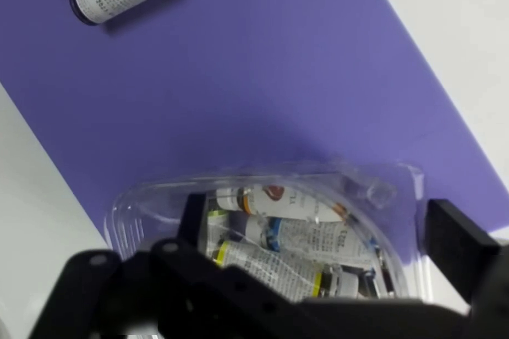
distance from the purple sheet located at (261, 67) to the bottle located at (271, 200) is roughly 7.6 centimeters
